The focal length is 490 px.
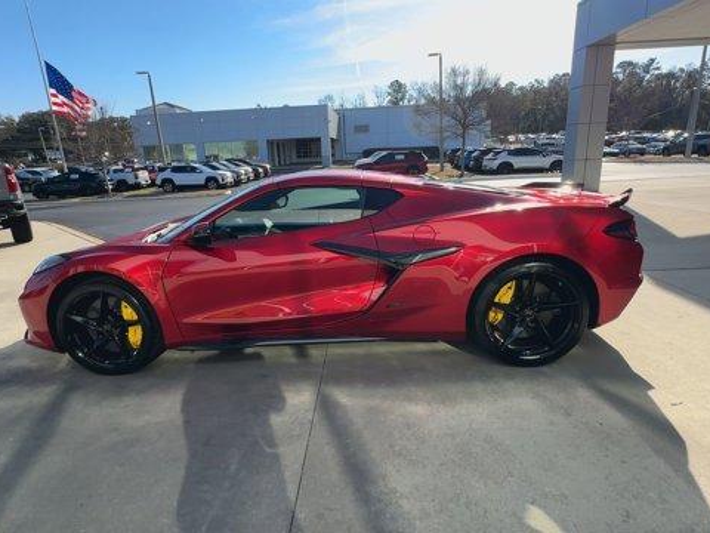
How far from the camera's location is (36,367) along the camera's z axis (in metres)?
3.77

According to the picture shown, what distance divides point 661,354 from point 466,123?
32004 mm

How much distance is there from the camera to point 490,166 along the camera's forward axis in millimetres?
26590

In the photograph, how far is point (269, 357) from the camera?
146 inches

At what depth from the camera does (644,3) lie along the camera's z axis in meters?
9.48

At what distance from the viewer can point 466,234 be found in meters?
3.23

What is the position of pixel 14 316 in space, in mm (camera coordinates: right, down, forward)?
(-3552, 515, 5018)

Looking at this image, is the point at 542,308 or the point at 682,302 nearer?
the point at 542,308

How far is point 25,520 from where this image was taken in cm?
217

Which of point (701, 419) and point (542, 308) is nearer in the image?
point (701, 419)

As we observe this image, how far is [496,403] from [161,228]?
3.07 meters

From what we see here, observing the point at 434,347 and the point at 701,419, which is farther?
the point at 434,347

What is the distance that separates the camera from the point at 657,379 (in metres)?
3.18

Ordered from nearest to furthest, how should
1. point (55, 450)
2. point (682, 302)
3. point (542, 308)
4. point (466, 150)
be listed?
point (55, 450) < point (542, 308) < point (682, 302) < point (466, 150)

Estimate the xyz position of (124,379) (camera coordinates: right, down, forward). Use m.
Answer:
(-1.66, 0.82, 3.50)

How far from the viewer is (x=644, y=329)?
4.00m

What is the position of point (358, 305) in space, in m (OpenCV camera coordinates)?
(0.02, 0.26, 3.29)

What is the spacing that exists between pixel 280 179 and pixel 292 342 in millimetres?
1177

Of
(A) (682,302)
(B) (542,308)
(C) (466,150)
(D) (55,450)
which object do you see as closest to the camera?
(D) (55,450)

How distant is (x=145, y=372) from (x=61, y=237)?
809cm

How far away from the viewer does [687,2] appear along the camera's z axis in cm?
845

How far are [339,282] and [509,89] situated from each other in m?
58.6

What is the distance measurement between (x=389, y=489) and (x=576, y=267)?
2009mm
